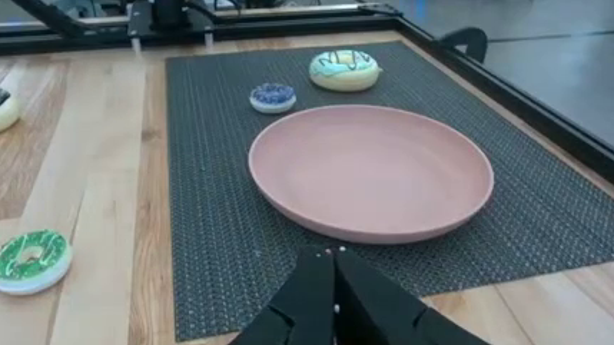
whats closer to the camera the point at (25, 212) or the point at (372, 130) The point at (25, 212).
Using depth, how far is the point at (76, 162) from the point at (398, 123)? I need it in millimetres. Around 304 millimetres.
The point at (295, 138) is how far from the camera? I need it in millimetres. Around 435 millimetres.
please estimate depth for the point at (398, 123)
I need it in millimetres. Around 455 millimetres.
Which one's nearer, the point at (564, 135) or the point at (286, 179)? The point at (286, 179).
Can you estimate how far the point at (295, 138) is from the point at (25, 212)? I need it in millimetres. Around 235 millimetres.
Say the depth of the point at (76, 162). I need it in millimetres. Around 417 millimetres.
